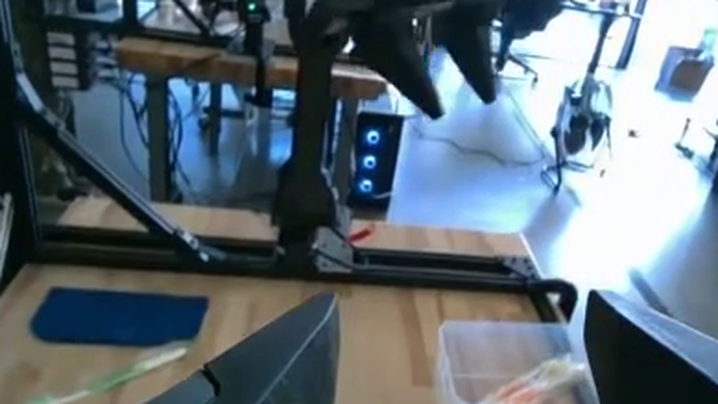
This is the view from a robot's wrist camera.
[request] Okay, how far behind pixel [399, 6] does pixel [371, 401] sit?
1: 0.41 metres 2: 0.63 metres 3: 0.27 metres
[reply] 3
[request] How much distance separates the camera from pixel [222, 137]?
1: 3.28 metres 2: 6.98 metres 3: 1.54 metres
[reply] 1
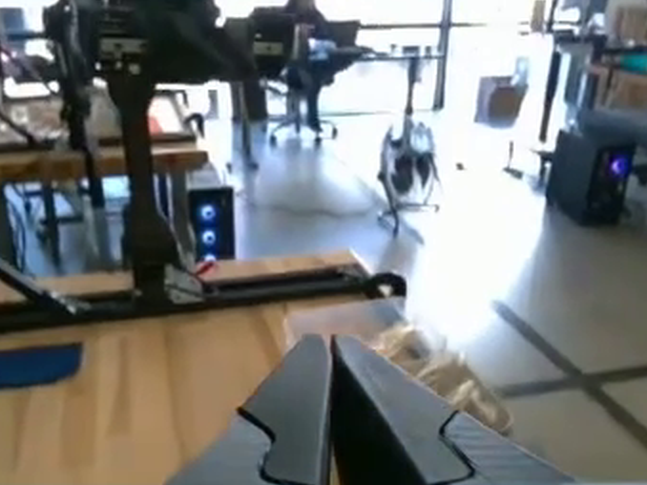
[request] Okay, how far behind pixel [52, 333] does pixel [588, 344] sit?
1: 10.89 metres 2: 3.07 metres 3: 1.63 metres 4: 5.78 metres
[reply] 3
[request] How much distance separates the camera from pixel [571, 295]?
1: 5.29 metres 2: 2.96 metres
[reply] 2
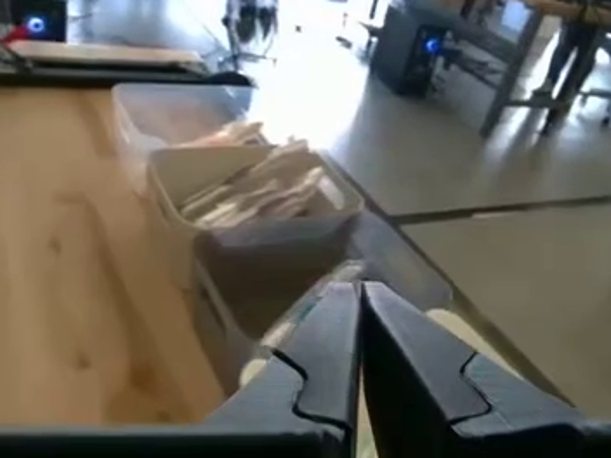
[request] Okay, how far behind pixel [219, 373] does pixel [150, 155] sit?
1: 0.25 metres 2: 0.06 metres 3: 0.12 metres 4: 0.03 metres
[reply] 3
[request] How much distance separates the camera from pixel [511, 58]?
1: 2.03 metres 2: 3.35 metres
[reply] 2
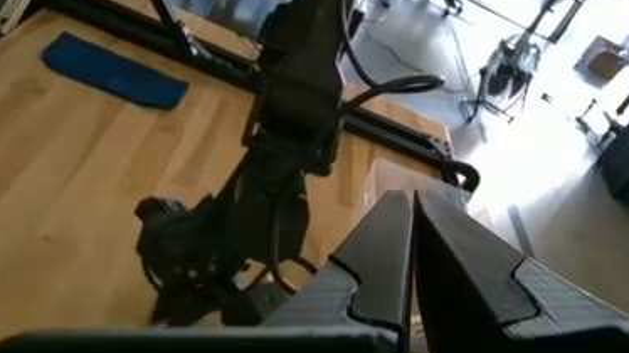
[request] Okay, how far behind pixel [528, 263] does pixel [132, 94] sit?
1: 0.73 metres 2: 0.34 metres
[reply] 1
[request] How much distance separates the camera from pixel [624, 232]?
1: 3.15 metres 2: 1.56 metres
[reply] 1
